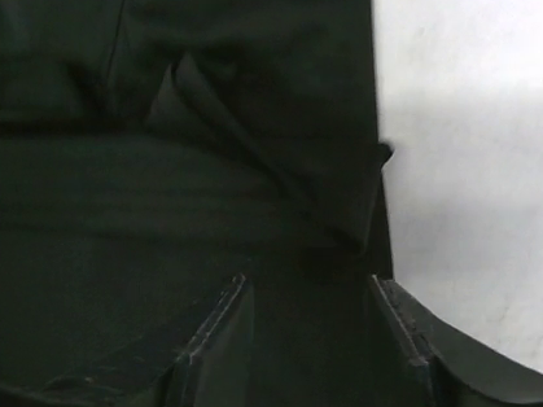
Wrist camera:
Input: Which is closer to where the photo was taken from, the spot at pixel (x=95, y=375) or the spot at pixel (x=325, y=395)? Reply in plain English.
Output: Weighing the spot at pixel (x=95, y=375) against the spot at pixel (x=325, y=395) for camera distance, the nearer is the spot at pixel (x=95, y=375).
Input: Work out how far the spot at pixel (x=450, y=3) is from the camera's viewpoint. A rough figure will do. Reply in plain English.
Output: The camera is separated from the spot at pixel (x=450, y=3) by 20 centimetres.
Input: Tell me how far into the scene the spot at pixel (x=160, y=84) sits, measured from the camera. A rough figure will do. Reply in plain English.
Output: Looking through the camera, the spot at pixel (x=160, y=84) is about 20 centimetres away.
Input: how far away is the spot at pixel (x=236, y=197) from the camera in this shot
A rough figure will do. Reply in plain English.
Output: The spot at pixel (x=236, y=197) has a depth from the camera of 21 centimetres.
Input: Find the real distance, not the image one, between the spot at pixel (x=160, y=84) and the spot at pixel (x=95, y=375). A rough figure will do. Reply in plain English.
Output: The actual distance between the spot at pixel (x=160, y=84) and the spot at pixel (x=95, y=375) is close to 14 centimetres.
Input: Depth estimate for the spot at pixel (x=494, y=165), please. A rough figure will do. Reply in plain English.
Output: Looking through the camera, the spot at pixel (x=494, y=165) is about 20 centimetres away.
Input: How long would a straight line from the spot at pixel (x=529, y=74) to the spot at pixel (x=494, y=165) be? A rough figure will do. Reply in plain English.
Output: The Euclidean distance from the spot at pixel (x=529, y=74) to the spot at pixel (x=494, y=165) measures 4 centimetres.
